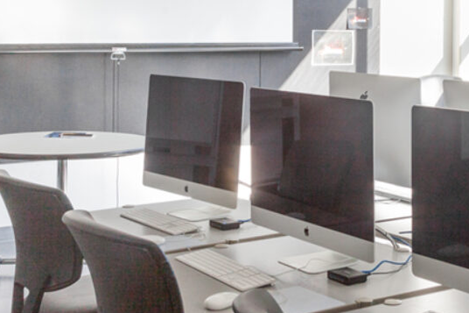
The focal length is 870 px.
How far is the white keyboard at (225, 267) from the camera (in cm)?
245.3
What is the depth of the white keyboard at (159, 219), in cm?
304.9
